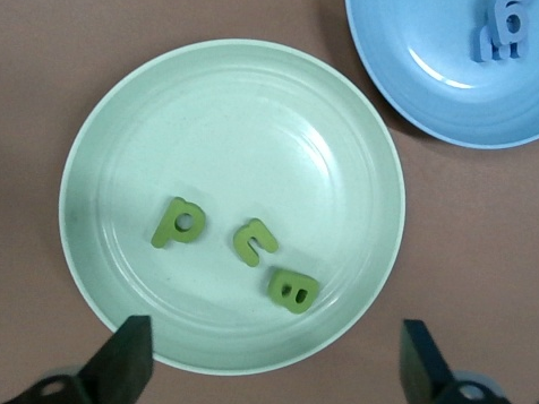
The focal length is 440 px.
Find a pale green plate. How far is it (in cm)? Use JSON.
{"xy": [241, 128], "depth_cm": 26.5}
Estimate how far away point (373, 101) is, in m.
0.285
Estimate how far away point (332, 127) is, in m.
0.272
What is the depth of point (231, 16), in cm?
26.0
